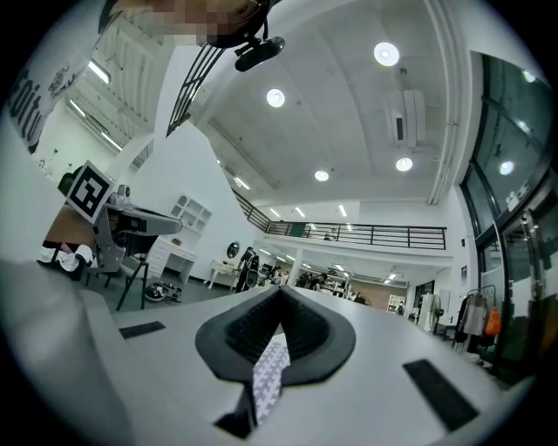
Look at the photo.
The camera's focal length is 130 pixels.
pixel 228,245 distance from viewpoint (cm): 431.1
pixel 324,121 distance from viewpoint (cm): 299.7
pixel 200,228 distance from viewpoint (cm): 368.1
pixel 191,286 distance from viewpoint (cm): 291.4
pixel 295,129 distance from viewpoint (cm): 351.8
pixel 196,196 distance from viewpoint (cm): 351.0
